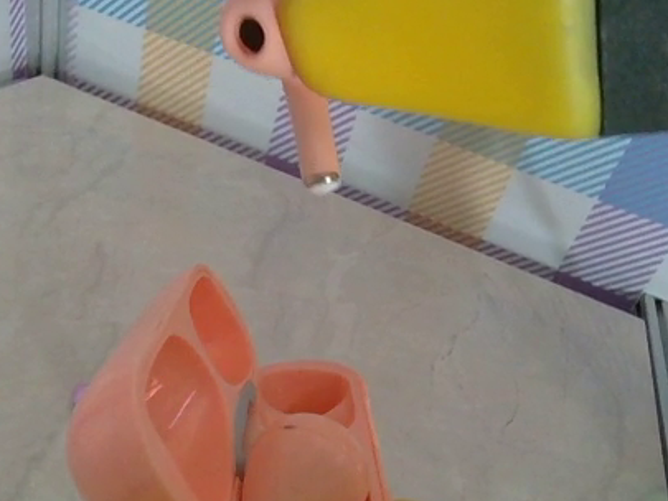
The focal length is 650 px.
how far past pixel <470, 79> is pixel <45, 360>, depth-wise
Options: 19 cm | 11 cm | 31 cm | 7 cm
31 cm
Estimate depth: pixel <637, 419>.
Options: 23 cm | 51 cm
51 cm
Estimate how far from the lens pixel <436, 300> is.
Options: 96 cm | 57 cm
57 cm
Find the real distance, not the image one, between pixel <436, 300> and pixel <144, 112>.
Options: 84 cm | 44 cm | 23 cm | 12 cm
44 cm
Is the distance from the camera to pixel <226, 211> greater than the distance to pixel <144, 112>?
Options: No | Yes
No
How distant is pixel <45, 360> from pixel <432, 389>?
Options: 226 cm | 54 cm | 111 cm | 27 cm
27 cm
